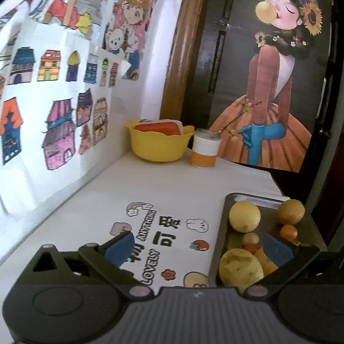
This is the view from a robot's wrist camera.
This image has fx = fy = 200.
[request] Not the length, the width: how wide is the white-and-orange cup at x=206, y=151 (mm)?
[reply] I'd say 77mm.
[request] how big is the white-and-orange cup at x=206, y=151 lengthwise
(Unit: mm)
[reply] About 114mm, I think.
[request] How much distance separates the camera from the white-and-orange cup at x=206, y=151 (mm)?
[reply] Roughly 580mm.
[request] Who's closer to the camera, the tray at x=221, y=232 or the blotchy yellow fruit at x=241, y=267?
[reply] The blotchy yellow fruit is closer to the camera.
[request] What is the distance between the camera and the yellow bowl at x=158, y=144 (mm)?
[reply] Around 519mm.
